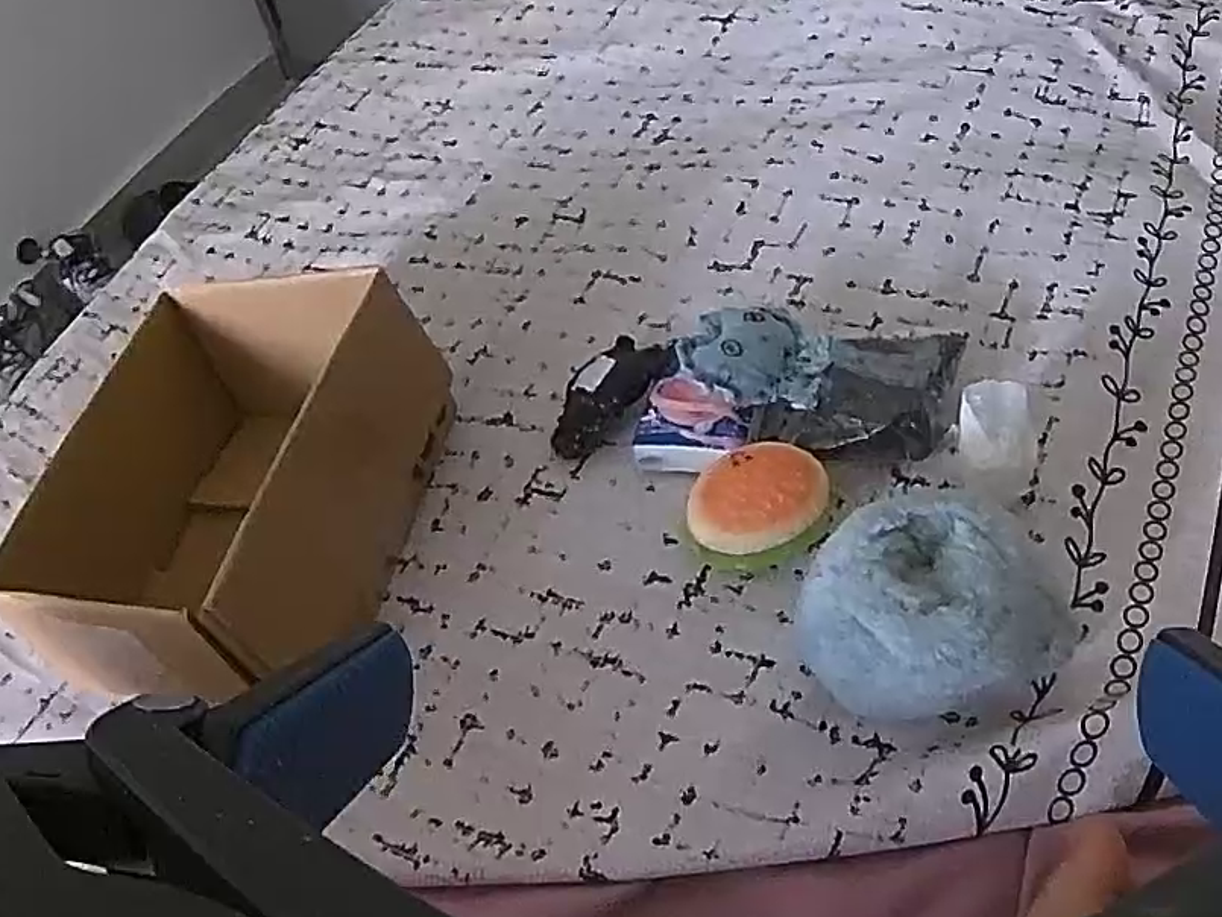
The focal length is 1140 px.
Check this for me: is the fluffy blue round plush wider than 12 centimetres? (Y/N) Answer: N.
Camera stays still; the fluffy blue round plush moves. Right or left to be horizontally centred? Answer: Left.
